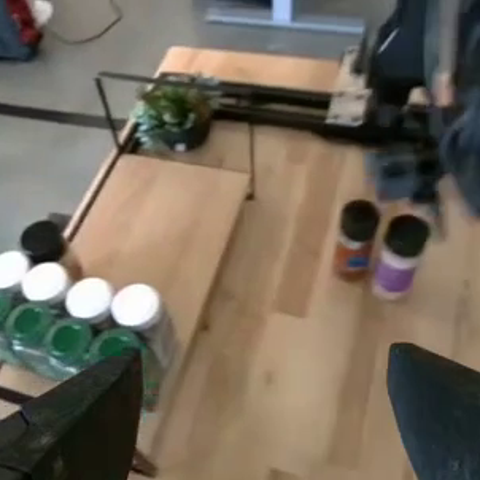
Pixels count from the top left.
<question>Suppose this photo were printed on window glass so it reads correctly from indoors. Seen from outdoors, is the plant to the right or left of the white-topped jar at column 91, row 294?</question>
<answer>Left</answer>
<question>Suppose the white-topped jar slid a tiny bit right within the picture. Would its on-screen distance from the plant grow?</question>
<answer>No</answer>
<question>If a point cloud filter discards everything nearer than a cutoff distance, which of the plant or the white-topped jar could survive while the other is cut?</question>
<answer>The plant</answer>
